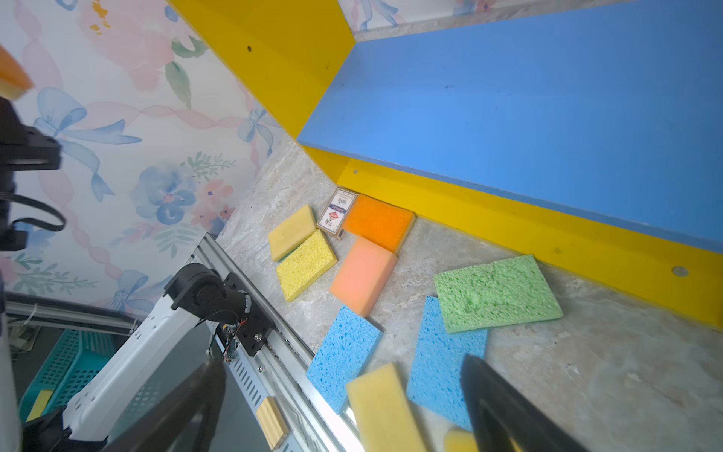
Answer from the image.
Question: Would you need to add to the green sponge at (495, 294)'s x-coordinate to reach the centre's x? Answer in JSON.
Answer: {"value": "no"}

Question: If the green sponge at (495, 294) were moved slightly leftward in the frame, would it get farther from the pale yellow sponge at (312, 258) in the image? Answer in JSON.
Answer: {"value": "no"}

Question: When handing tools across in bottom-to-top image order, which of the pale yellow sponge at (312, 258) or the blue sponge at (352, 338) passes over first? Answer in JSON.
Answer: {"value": "the blue sponge"}

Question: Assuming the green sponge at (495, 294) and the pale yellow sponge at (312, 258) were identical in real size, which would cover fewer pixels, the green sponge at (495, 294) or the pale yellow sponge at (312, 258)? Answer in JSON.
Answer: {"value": "the pale yellow sponge"}

